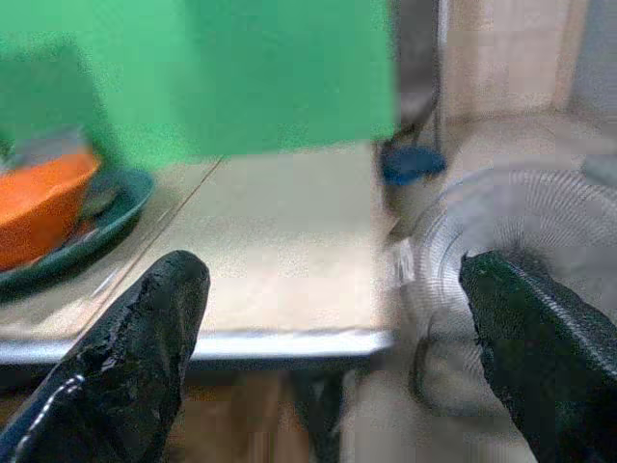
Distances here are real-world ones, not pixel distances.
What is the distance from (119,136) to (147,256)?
28.2 centimetres

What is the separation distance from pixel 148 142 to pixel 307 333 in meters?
0.427

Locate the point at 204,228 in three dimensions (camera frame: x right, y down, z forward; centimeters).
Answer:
(-10.1, 0.0, 38.2)

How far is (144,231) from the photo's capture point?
394 millimetres

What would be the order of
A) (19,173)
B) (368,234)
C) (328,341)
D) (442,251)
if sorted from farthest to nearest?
(442,251), (19,173), (368,234), (328,341)

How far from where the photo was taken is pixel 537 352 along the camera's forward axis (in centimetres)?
7.1

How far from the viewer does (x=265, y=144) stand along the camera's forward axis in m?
0.532

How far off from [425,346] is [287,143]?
74.0 cm

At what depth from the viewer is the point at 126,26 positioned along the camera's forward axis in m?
0.472

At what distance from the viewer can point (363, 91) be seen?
47.9 cm

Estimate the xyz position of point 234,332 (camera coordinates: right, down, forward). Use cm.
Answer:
(-4.7, 6.7, 25.0)

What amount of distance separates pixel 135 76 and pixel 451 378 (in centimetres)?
90.6

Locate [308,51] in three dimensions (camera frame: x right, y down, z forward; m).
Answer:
(-0.001, -0.208, 0.461)

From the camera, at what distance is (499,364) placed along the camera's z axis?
0.083m

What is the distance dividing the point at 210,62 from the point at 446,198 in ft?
1.771

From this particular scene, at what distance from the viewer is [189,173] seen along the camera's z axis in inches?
20.78

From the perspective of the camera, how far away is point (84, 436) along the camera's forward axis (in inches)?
2.23

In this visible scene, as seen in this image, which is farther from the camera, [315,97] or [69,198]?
[315,97]

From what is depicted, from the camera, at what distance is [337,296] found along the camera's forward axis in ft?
0.873

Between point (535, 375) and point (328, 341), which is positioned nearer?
point (535, 375)

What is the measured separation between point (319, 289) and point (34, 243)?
0.266 meters

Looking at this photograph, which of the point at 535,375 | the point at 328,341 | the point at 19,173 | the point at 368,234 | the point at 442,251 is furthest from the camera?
the point at 442,251

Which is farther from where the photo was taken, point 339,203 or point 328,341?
point 339,203
